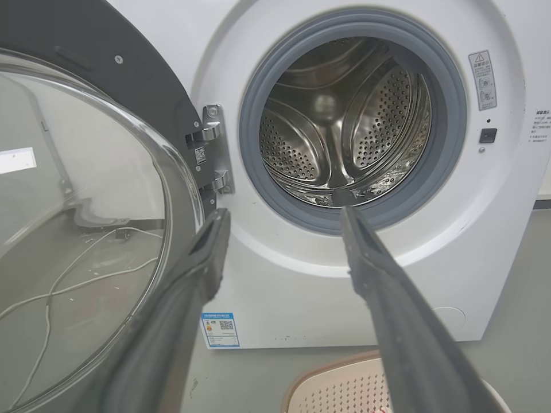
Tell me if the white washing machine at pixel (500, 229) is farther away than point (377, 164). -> Nope.
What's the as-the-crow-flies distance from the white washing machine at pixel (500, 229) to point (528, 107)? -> 20.3 centimetres.
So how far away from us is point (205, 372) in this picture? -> 63.1 centimetres.
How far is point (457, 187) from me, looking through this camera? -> 44.3 centimetres.
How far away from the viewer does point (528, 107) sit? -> 35.7 centimetres.
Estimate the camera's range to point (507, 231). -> 45.2 centimetres.
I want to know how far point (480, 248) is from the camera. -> 47.1 centimetres.
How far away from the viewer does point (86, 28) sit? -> 24.1 centimetres.
